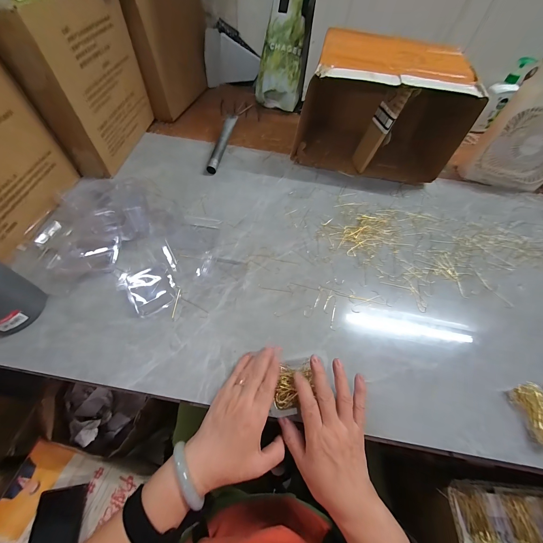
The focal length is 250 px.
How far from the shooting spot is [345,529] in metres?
0.26

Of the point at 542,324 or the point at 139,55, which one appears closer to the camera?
the point at 542,324

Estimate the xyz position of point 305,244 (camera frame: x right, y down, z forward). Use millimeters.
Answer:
(68, -53, 492)

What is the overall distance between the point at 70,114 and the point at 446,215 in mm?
801

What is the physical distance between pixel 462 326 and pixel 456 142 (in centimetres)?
39.0

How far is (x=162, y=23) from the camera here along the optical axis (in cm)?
59.6

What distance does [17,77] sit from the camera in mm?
404

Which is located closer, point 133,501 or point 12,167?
point 133,501

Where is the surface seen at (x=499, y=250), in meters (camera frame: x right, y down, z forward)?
(0.489, -0.046, 0.527)

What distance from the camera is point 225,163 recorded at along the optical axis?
0.62 meters

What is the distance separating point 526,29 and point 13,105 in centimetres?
125.8

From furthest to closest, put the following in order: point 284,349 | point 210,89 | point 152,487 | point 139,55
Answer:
point 210,89 → point 139,55 → point 284,349 → point 152,487

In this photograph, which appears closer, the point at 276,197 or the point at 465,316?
the point at 465,316

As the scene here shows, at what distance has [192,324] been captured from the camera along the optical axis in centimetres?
38.9

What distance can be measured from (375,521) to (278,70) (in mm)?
967

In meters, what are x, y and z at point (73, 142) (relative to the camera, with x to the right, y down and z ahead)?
(-0.407, -0.266, 0.505)

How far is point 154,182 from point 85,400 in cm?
54.2

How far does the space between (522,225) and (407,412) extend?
1.828 feet

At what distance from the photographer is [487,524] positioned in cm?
42.4

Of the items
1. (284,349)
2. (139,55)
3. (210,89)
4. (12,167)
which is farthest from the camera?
(210,89)

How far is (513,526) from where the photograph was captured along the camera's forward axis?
434mm

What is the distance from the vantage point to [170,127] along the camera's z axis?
0.72 metres

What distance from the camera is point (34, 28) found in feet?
1.19
